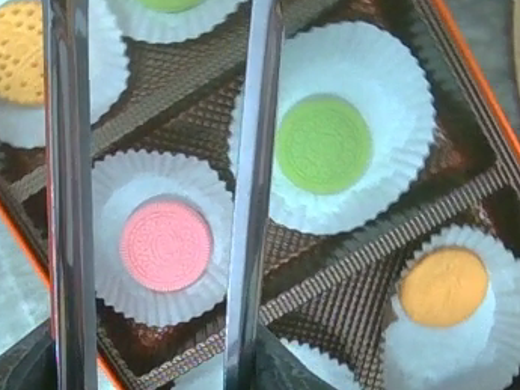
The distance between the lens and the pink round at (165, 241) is 32 centimetres.
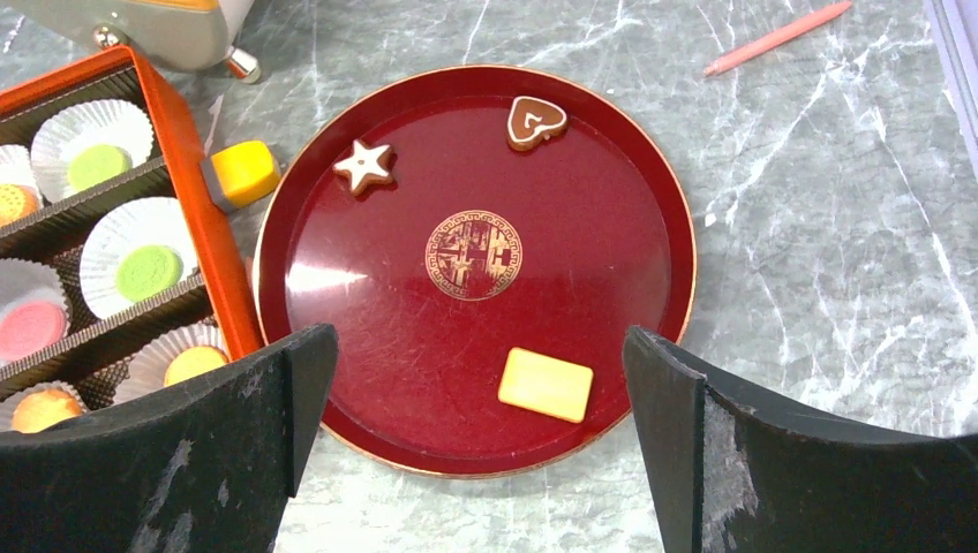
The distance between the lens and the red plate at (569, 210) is 37 centimetres.
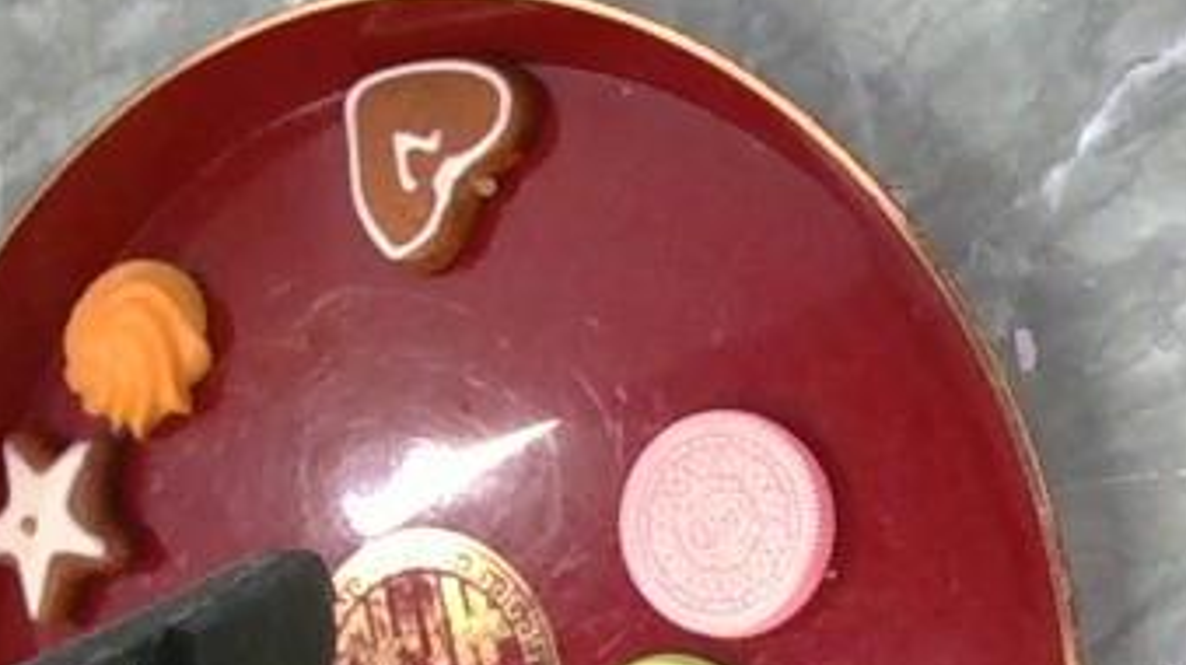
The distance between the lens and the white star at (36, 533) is 37 centimetres.
